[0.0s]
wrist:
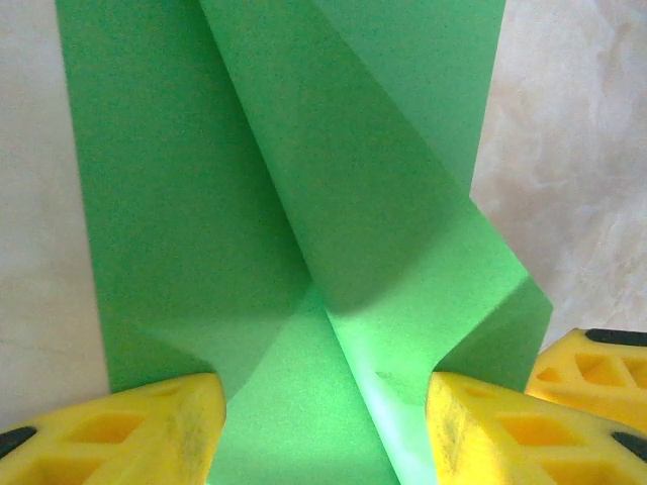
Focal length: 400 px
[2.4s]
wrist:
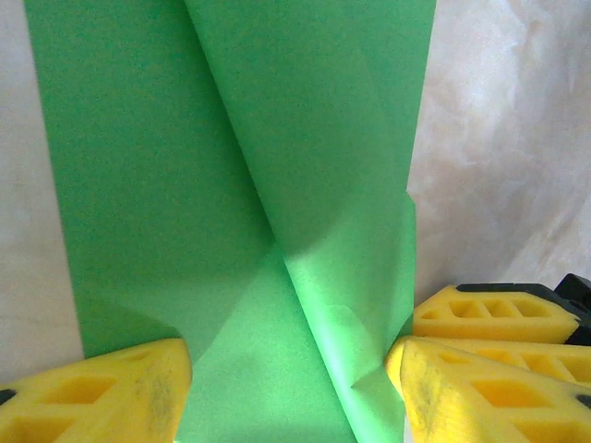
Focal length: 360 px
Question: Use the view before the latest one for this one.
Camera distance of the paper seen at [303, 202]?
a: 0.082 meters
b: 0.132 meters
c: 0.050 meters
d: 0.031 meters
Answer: a: 0.082 meters

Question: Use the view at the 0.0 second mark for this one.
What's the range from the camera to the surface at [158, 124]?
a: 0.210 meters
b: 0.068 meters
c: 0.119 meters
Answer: b: 0.068 meters

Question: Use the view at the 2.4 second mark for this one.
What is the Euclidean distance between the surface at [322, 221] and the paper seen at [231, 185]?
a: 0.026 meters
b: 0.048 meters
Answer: a: 0.026 meters

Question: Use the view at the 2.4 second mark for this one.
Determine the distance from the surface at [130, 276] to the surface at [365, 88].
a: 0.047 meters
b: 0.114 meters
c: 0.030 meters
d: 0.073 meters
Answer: d: 0.073 meters

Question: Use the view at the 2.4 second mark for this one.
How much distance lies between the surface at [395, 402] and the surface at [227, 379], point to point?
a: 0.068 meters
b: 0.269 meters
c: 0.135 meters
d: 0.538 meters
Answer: a: 0.068 meters

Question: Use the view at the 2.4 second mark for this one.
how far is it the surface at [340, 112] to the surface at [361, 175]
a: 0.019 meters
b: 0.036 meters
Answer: a: 0.019 meters

